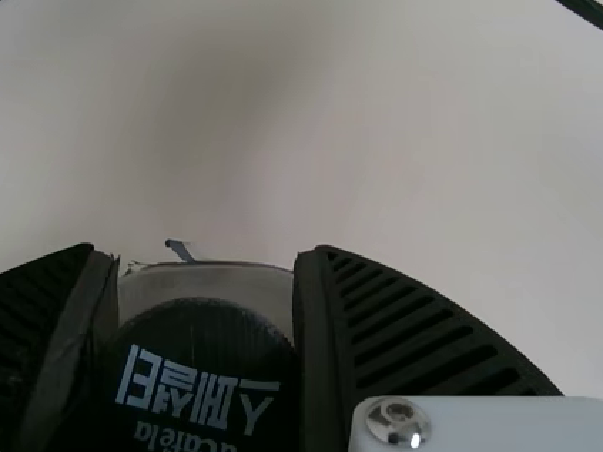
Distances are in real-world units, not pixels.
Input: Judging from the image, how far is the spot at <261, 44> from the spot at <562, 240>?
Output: 19 cm
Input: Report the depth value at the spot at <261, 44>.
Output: 30 cm
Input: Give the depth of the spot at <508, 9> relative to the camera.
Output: 34 cm
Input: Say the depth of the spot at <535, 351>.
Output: 28 cm
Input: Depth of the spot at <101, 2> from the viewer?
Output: 29 cm
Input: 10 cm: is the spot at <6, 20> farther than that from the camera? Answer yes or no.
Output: yes
